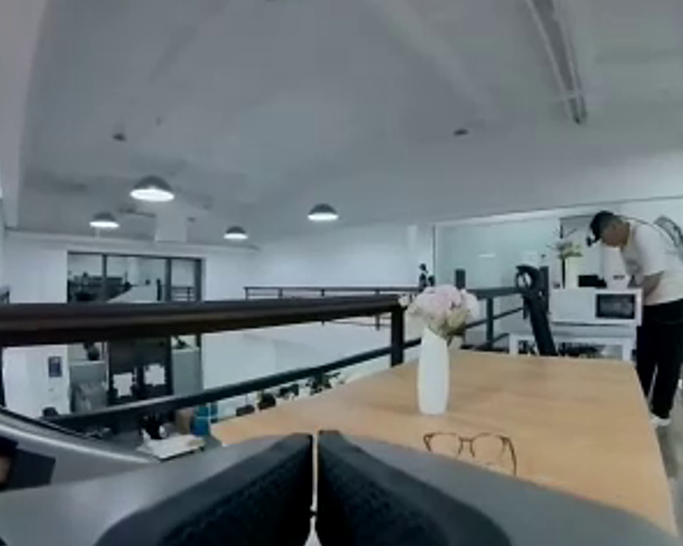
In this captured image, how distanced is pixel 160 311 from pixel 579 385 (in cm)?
111.9

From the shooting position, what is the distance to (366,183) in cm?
562.6

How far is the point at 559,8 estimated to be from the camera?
89.28 inches

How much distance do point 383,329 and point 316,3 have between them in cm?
487.9

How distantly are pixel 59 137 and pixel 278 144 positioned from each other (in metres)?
3.019

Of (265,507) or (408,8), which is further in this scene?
(408,8)

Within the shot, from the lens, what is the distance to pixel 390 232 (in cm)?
555.3

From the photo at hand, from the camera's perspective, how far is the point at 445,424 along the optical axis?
70.2cm

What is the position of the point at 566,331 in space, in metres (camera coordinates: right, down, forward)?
(1.464, 0.388, 2.069)

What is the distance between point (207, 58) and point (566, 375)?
11.989ft

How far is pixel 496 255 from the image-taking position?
528.0 centimetres

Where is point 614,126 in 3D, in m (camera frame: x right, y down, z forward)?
(3.927, -2.057, 4.084)

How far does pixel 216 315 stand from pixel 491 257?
5265mm

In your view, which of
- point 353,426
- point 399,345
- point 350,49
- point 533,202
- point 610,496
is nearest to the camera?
point 610,496

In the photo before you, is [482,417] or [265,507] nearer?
[265,507]

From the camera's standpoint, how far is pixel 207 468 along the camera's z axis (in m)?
0.082

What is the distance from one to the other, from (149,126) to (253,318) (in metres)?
4.139

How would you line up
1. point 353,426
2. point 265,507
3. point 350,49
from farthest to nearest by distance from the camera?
point 350,49
point 353,426
point 265,507

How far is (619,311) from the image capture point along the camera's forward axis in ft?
6.386

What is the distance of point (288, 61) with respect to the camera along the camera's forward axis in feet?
10.303

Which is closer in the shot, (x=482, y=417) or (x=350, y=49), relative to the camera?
(x=482, y=417)

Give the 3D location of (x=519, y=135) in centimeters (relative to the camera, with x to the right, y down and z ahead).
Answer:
(272.9, -207.1, 481.2)

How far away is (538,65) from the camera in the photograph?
3.356 metres
